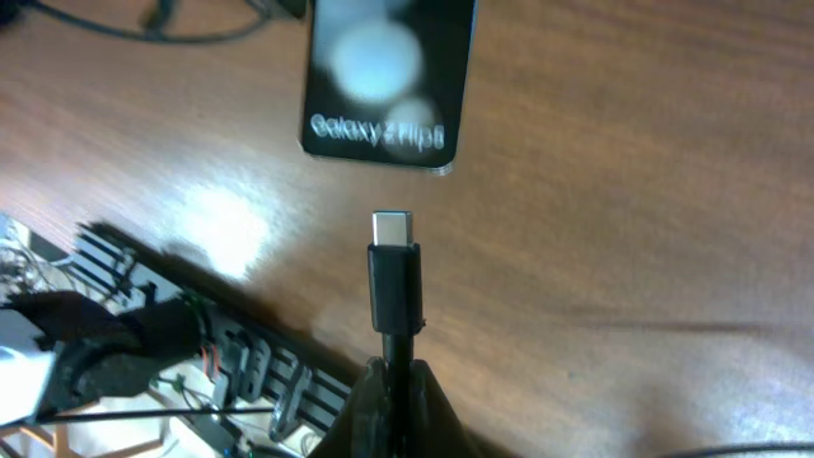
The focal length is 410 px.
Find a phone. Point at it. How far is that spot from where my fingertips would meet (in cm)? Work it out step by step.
Where the fingertips would meet: pixel (402, 379), depth: about 9.5 cm
Phone: pixel (391, 45), depth: about 16.6 cm
Ahead = object depth - fingertip depth = 16.6 - 9.5 = 7.1 cm
Right of the fingertips: about -0.5 cm
Down from the fingertips: about -10.9 cm
Total distance = sqrt(ahead^2 + right^2 + down^2) = sqrt(7.1^2 + (-0.5)^2 + (-10.9)^2) = 13.0 cm
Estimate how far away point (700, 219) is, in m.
0.26
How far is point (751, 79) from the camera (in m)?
0.24
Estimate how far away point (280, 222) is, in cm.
38.5
